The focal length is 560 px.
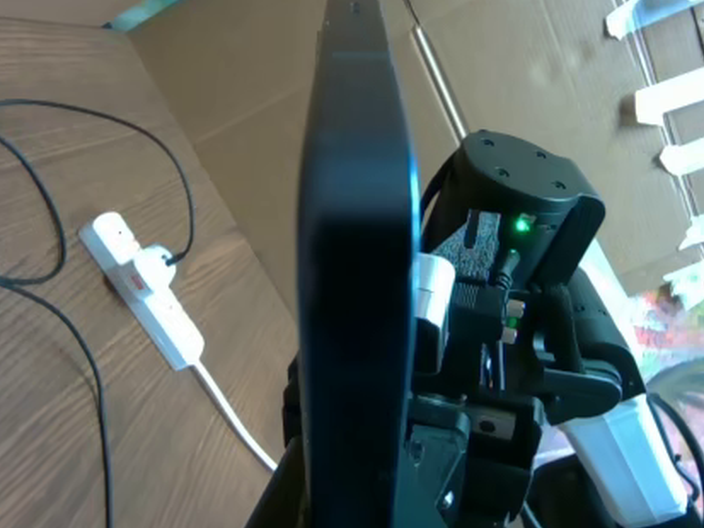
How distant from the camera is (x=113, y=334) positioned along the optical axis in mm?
614

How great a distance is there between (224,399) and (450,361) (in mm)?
593

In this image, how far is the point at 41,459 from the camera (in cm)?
47.1

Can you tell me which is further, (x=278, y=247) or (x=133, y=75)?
(x=278, y=247)

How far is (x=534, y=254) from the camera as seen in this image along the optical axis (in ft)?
0.848

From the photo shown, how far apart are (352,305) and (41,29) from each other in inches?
33.29

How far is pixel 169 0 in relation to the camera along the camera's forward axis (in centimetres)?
90.6

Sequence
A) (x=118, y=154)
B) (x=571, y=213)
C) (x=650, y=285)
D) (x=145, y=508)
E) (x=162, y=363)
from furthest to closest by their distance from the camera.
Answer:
(x=650, y=285) → (x=118, y=154) → (x=162, y=363) → (x=145, y=508) → (x=571, y=213)

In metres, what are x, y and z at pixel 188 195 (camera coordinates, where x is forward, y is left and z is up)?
(0.900, 0.264, 0.111)

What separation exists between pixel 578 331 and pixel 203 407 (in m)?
0.547

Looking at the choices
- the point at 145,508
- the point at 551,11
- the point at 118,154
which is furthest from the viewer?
the point at 551,11

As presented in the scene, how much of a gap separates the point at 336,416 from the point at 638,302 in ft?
3.582

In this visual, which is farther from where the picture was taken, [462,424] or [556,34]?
[556,34]

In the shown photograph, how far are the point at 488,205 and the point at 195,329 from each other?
551 millimetres

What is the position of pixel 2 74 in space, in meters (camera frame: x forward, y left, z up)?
(0.625, 0.392, 0.213)

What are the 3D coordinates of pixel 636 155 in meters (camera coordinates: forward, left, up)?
(0.921, -0.479, 0.182)

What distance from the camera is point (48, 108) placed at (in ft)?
2.209

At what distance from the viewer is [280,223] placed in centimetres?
101.9

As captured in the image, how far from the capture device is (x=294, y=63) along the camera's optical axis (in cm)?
92.5

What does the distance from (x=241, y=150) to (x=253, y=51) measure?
0.546ft

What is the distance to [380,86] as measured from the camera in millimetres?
68

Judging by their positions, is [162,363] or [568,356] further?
[162,363]

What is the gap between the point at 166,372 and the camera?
670 mm
